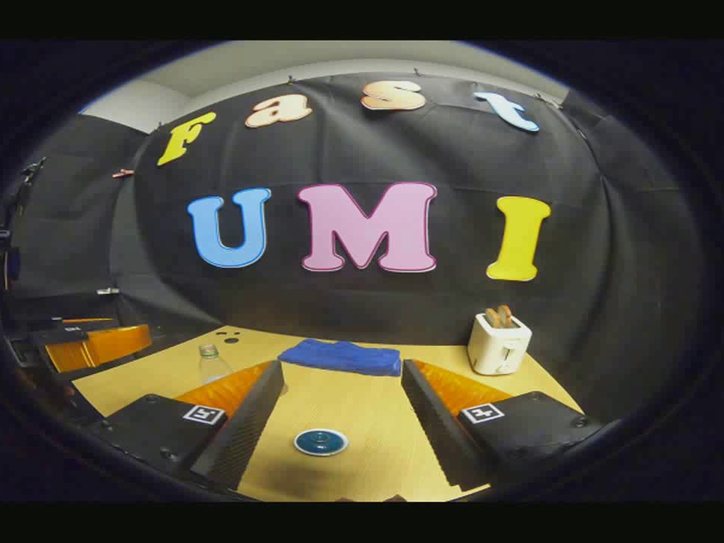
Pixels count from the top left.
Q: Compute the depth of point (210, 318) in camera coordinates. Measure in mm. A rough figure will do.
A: 810
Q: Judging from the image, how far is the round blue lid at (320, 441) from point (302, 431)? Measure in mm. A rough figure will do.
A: 55
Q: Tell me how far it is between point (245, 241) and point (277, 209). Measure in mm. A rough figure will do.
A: 160
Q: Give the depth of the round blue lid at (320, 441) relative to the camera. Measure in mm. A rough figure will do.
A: 318
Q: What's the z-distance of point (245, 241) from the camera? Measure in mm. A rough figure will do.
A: 710
